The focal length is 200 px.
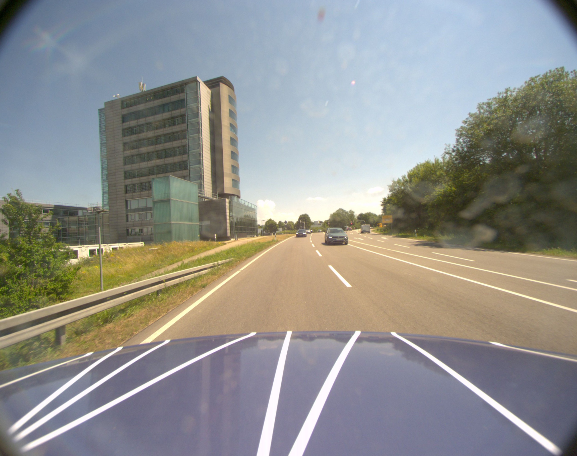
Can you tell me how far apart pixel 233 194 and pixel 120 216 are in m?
28.5

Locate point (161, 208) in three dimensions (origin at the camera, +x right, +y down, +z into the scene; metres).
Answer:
(-18.79, -3.20, 29.72)

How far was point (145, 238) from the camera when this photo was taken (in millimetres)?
48250

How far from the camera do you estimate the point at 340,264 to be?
940 centimetres

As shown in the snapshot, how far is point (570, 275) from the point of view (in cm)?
649

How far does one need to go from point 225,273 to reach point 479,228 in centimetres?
2644

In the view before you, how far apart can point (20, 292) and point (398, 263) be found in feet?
57.3

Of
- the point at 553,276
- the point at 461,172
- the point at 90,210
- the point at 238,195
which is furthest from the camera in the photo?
the point at 90,210

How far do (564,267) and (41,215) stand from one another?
22.8 meters

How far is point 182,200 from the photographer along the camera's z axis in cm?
3141

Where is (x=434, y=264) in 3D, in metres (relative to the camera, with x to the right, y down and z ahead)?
(6.15, 1.46, 8.58)

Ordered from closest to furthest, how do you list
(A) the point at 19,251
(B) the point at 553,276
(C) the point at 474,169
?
1. (B) the point at 553,276
2. (A) the point at 19,251
3. (C) the point at 474,169

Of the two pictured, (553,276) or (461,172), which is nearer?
(553,276)

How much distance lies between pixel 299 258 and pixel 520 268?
908 centimetres

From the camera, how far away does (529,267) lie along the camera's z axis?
7.69 metres

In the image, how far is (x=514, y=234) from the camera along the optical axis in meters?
17.0

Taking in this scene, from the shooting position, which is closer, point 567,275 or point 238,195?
point 567,275

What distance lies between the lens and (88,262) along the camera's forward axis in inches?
928

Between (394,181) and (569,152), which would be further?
(394,181)

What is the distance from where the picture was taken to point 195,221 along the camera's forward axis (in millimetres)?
33794

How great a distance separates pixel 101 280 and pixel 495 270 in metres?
22.4

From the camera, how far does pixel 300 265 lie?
926 cm

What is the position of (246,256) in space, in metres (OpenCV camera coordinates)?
(-2.58, 1.55, 12.12)
